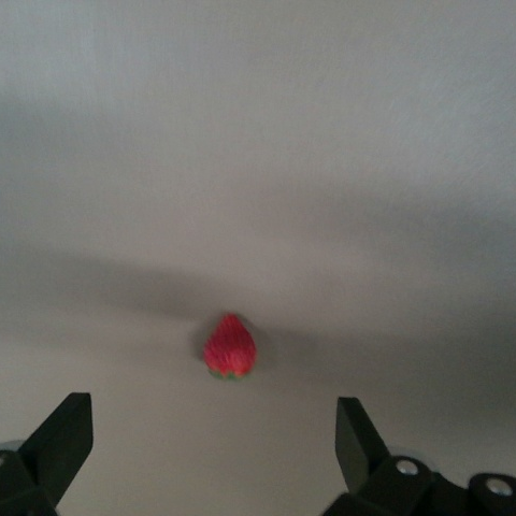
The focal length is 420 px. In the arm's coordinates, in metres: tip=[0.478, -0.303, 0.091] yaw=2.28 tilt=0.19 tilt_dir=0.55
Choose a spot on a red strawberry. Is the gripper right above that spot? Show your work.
Red strawberry: pixel (229, 348)
Where the gripper would land: (228, 322)
Offset right in the picture ≈ 0.001 m
Offset up in the picture ≈ -0.013 m
Picture right, in the arm's axes = (cos(yaw), sin(yaw)) = (cos(2.28), sin(2.28)) = (-0.651, 0.759)
Picture up, in the arm's axes = (-sin(yaw), cos(yaw)) = (-0.759, -0.651)
Move = offset right × picture right + offset up × picture up = 0.001 × (-0.651, 0.759) + (-0.013) × (-0.759, -0.651) = (0.009, 0.009) m
Target = tip + move = (0.478, -0.303) + (0.009, 0.009) = (0.487, -0.294) m
Length of the move = √(0.009² + 0.009²) = 0.013 m
Lined up (within 0.02 m)? 0.013 < 0.02, so yes
